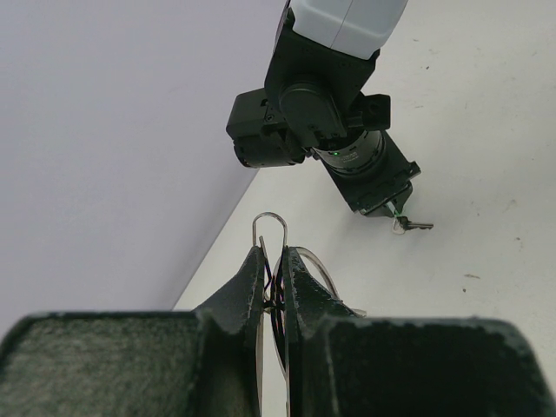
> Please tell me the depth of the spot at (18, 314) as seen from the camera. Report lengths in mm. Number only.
588
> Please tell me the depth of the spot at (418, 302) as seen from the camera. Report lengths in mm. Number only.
375
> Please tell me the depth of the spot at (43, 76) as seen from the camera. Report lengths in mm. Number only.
507
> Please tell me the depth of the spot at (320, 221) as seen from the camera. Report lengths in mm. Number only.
533
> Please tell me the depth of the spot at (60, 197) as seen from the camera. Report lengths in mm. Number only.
568
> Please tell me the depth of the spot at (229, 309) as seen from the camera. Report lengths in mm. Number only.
79
